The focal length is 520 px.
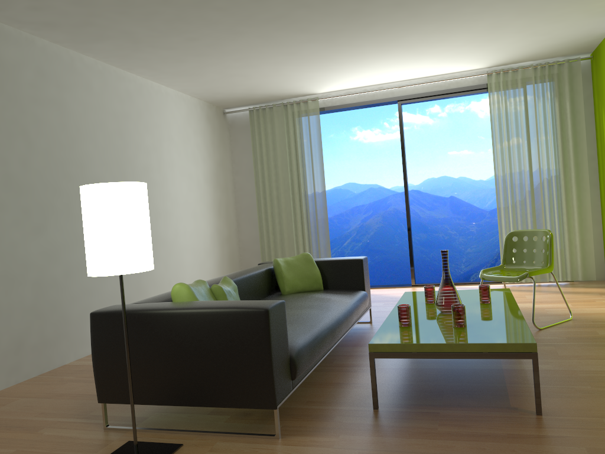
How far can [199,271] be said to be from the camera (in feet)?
21.0

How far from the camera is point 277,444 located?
2400 millimetres

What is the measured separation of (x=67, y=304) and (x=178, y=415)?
1.92m

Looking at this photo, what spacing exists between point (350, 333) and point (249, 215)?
3384 millimetres

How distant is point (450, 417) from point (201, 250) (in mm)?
4439

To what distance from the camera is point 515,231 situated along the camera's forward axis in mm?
4700

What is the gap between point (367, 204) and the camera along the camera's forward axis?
13.0 meters

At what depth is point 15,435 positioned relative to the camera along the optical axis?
9.09 ft

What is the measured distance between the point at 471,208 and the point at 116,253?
11.3 m

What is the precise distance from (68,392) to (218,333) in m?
1.61

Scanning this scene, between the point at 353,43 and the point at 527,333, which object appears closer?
the point at 527,333

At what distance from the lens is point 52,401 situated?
3.31 metres

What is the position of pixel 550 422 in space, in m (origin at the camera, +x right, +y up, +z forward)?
(1.14, -0.90, 2.40)

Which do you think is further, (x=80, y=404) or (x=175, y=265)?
(x=175, y=265)

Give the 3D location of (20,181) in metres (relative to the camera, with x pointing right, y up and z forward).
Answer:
(-2.11, 0.34, 3.93)

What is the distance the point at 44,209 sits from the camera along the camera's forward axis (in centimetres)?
413

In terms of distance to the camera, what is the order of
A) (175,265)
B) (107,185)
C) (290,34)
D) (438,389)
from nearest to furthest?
(107,185), (438,389), (290,34), (175,265)

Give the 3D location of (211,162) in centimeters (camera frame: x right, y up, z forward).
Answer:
(-120, 85, 692)

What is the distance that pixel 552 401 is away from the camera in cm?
264

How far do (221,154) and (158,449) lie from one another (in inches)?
205

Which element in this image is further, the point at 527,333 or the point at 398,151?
the point at 398,151

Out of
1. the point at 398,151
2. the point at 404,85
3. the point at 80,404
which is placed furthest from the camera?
the point at 398,151

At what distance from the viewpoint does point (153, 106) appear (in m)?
5.70
